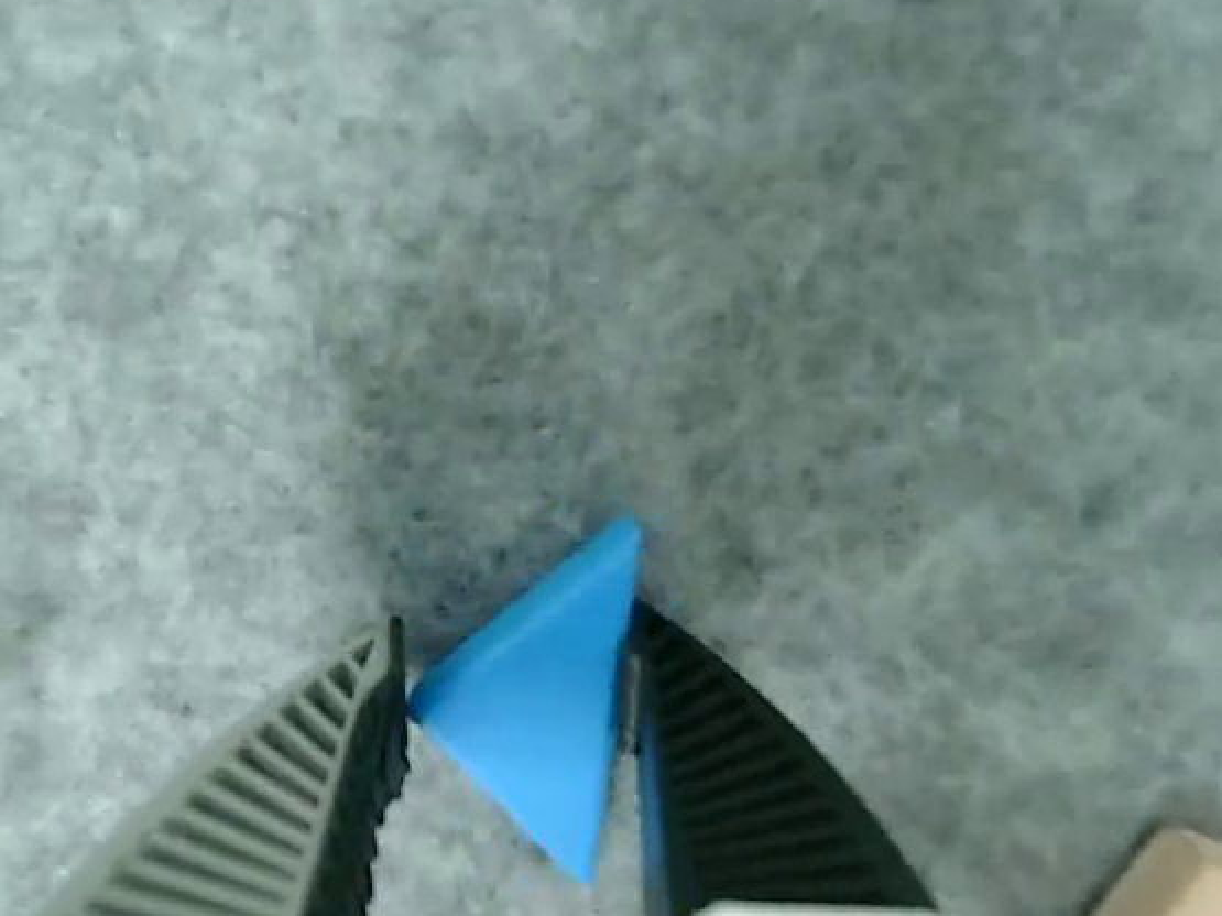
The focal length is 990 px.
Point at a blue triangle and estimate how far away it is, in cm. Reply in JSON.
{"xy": [542, 703], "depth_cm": 11.8}
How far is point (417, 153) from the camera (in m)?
0.10
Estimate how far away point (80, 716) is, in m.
0.13
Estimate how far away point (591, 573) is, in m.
0.11
